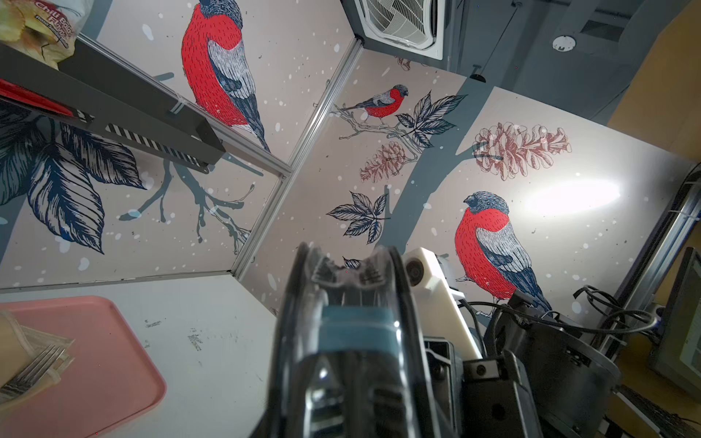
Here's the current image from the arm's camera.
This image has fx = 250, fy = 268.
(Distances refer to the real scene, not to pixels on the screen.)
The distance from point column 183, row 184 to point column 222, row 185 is 11.6cm.
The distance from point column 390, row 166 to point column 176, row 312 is 70.6cm.
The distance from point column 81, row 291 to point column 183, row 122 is 38.5cm.
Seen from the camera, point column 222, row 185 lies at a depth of 75.6cm.
